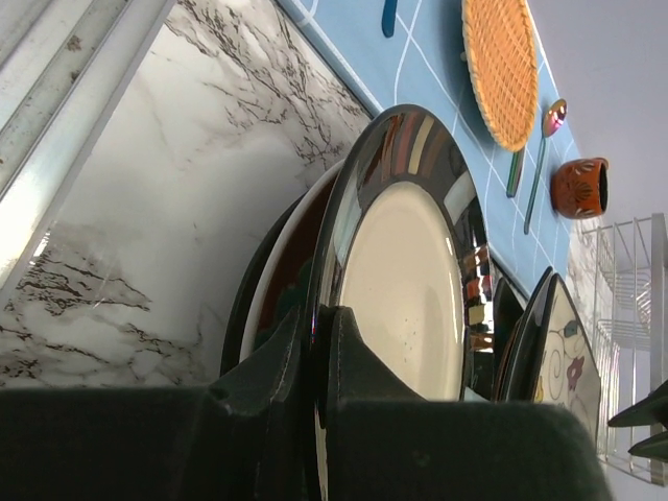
<question>Please verify whether the lens is less than 0.07 meters from the point at (x=26, y=280). Reply YES or NO.</question>
<answer>NO</answer>
<question>Kindly provide the distance between the point at (x=534, y=67) and the point at (x=206, y=205).</question>
<answer>0.414 meters</answer>
<question>please estimate depth for the point at (x=108, y=101)</question>
<answer>0.150 meters</answer>
<question>Is the point at (x=534, y=67) or the point at (x=80, y=291) the nearer one?</question>
<answer>The point at (x=80, y=291)</answer>
